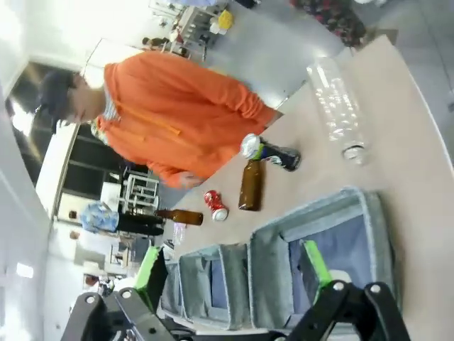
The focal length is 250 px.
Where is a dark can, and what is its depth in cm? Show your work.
Location: (256, 148)
Edges: (242, 143), (299, 164)
Size in the image = sqrt((299 - 242)^2 + (164 - 143)^2) = 61 px
True size: about 13.9 cm
Distance = focal length * true size / size in the image = 250 * 13.9 / 61 = 57.0 cm
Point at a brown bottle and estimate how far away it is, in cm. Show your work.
Location: (252, 173)
Edges: (242, 184), (261, 186)
Size in the image = sqrt((261 - 242)^2 + (186 - 184)^2) = 19 px
True size: about 5.3 cm
Distance = focal length * true size / size in the image = 250 * 5.3 / 19 = 69.7 cm
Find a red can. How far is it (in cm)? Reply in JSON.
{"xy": [220, 212], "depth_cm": 81.4}
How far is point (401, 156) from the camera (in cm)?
34.7
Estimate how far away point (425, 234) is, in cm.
28.3
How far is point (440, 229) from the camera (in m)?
0.26
